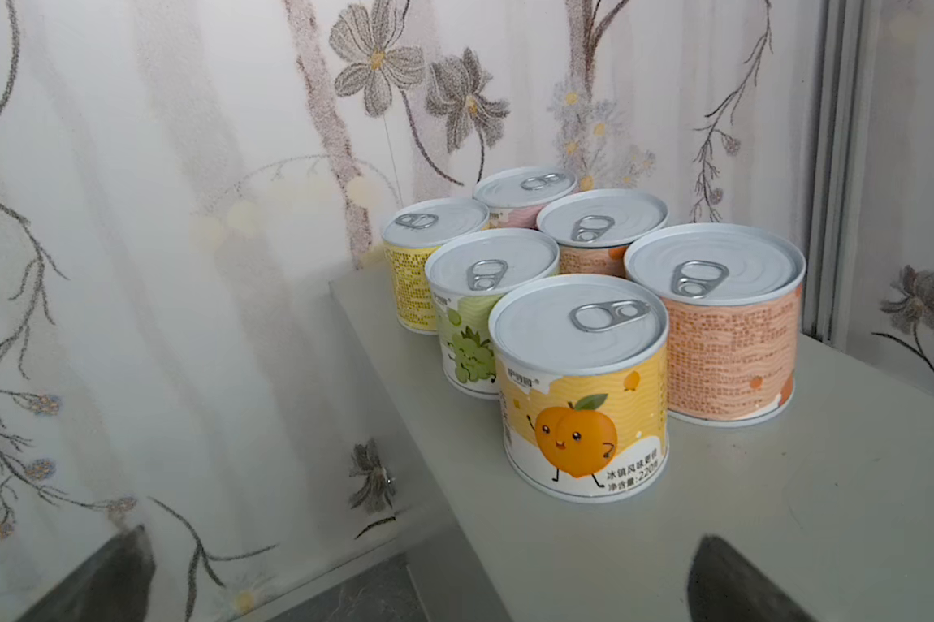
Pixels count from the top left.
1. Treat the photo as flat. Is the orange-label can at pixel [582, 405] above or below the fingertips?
Above.
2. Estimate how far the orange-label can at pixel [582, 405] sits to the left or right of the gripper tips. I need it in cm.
Right 6.7cm.
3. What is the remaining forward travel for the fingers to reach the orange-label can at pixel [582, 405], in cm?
10.0cm.
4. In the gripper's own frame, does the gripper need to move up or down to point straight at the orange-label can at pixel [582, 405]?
Down.
